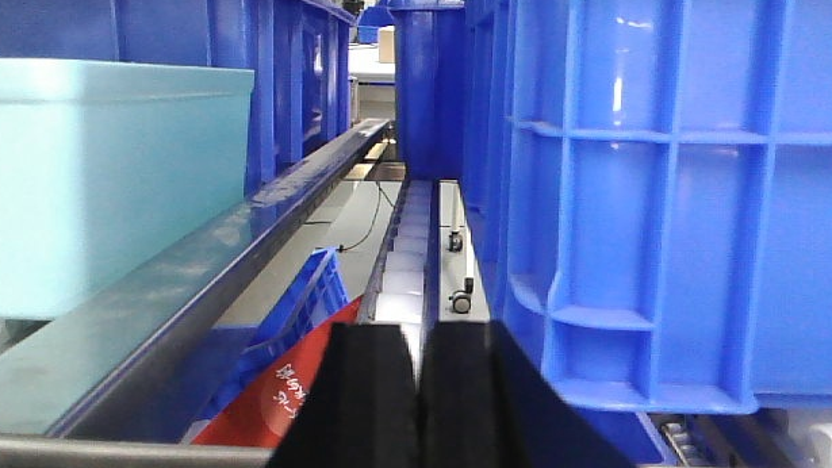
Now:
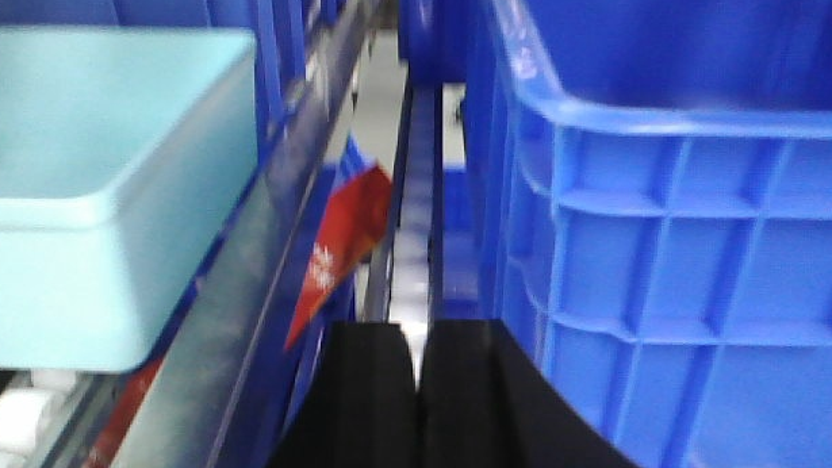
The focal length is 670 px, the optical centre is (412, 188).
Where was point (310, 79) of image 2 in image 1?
[305, 160]
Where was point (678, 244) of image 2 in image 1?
[708, 4]
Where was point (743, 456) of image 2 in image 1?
[827, 360]
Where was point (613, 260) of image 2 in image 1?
[635, 35]
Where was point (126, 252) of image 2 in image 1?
[82, 150]
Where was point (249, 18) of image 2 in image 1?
[250, 60]
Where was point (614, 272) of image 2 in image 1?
[638, 54]
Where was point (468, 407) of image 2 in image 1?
on the gripper
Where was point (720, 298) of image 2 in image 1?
[765, 82]
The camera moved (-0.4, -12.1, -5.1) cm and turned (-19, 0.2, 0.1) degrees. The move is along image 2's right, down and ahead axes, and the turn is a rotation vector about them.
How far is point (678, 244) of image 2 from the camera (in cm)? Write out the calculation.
Match in image 1: (708, 4)
Lens distortion: small
Without the rotation = (708, 4) rotated by (19, -0.2, -0.1) degrees = (754, -270)
Disparity in y = -270 - 244 = -514 px
Pixels from centre = -270 - 188 = -458 px
Depth = (focal length × move down - pixels from centre × move ahead) / disparity = (670 × (-12.1) - (-458) × (-5.1)) / (-514) = (-8107 - 2335.8) / (-514) = -10442.8 / (-514) = 20.3 cm
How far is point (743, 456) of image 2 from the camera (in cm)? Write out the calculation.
Match in image 1: (827, 360)
Lens distortion: small
Without the rotation = (827, 360) rotated by (19, -0.2, -0.1) degrees = (812, 133)
Disparity in y = 133 - 456 = -323 px
Pixels from centre = 133 - 188 = -55 px
Depth = (focal length × move down - pixels from centre × move ahead) / disparity = (670 × (-12.1) - (-55) × (-5.1)) / (-323) = (-8107 - 280.5) / (-323) = -8387.5 / (-323) = 26.0 cm
